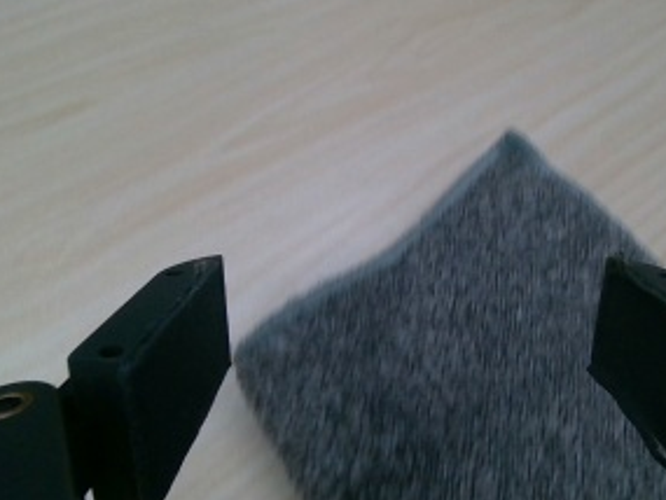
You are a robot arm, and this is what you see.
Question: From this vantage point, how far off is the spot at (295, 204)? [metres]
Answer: Roughly 0.197 metres

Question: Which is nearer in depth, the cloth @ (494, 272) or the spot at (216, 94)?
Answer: The cloth @ (494, 272)

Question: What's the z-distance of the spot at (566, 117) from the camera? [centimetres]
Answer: Roughly 21.5 centimetres

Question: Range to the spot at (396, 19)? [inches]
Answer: Roughly 9.8 inches

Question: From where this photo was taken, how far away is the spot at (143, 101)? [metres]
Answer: Roughly 0.227 metres

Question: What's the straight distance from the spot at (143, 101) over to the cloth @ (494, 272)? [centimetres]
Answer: Roughly 16.5 centimetres

